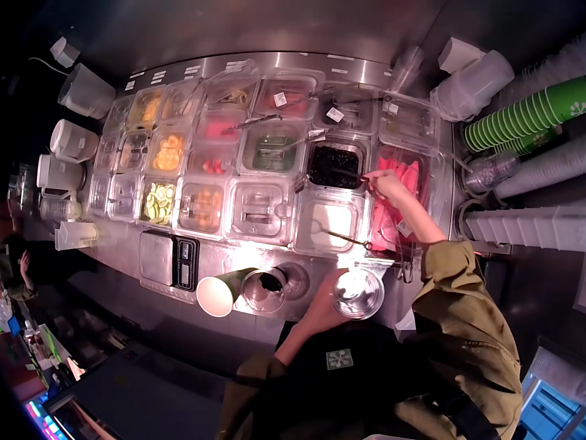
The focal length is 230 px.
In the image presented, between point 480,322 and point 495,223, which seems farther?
point 495,223

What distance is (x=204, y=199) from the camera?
66.0 cm

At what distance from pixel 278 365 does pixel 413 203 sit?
0.404 meters

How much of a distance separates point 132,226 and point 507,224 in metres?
1.066

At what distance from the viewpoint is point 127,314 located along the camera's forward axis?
1.422 metres

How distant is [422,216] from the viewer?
373mm

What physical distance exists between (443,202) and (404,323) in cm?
35.8

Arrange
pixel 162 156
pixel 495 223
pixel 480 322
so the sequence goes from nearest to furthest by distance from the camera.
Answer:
1. pixel 480 322
2. pixel 495 223
3. pixel 162 156

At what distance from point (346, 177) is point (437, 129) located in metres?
0.299

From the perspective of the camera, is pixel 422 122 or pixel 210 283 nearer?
pixel 210 283

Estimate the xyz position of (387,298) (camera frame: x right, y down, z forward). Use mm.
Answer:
(276, 233, 596)

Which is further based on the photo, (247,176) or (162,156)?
(162,156)

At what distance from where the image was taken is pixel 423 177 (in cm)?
54.4

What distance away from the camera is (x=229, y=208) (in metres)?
0.565

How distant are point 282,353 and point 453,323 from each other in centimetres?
30.7

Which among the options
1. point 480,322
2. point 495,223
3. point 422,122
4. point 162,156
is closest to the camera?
point 480,322

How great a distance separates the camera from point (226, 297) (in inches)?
16.91

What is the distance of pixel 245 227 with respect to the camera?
561mm

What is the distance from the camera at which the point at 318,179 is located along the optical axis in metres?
0.603

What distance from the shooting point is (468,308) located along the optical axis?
245 millimetres

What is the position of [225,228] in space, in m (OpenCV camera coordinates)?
(-0.174, 0.021, 0.566)

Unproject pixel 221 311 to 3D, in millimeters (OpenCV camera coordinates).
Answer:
(-155, 191, 434)

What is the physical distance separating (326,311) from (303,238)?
0.246 metres
